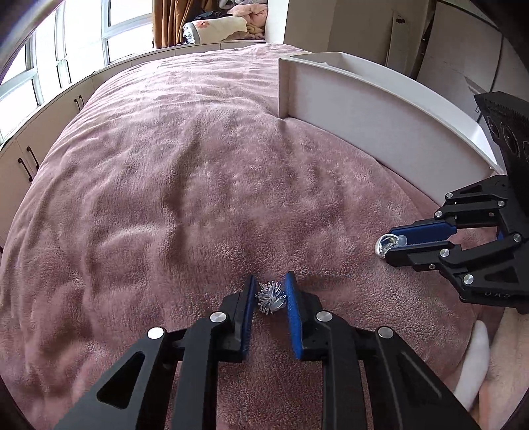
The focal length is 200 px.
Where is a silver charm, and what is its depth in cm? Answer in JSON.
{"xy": [272, 297], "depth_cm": 12.0}
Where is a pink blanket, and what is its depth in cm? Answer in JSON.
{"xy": [177, 187], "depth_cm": 16.1}
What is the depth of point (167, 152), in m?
0.184
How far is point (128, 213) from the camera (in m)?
0.141
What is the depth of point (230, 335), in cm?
7.4
